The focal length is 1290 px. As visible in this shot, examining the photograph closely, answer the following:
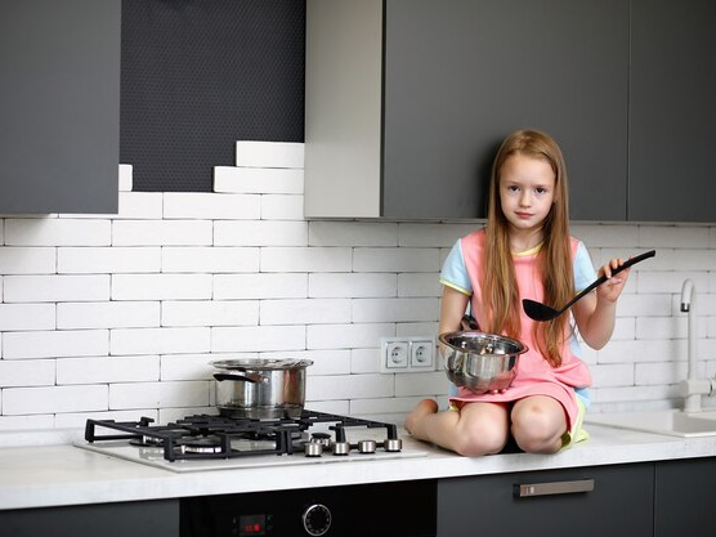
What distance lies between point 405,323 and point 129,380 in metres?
0.83

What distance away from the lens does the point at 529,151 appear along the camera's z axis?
3.26 meters

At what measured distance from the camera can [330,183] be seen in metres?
3.45

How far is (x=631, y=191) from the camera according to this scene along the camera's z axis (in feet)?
11.6

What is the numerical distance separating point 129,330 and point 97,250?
0.74ft

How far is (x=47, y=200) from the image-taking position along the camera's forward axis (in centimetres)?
282

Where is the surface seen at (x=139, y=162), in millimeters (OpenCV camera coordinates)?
(-575, -278, 3399)

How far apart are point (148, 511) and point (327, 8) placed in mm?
1477

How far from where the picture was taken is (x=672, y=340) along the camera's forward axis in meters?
4.18

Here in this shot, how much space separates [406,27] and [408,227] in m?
0.71

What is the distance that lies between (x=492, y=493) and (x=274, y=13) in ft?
4.73

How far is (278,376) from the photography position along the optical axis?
3267mm

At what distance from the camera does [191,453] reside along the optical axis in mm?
2901

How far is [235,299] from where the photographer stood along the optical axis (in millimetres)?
3522

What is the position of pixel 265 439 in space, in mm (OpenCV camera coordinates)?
(-222, 414, 3115)

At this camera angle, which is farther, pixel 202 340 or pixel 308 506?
pixel 202 340

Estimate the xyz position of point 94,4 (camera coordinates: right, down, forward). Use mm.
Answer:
(-579, -580, 2836)

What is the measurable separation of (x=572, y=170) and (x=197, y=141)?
1.01m

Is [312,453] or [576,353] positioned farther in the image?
[576,353]

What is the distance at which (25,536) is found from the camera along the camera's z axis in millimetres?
2622

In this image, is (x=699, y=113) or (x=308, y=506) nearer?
(x=308, y=506)
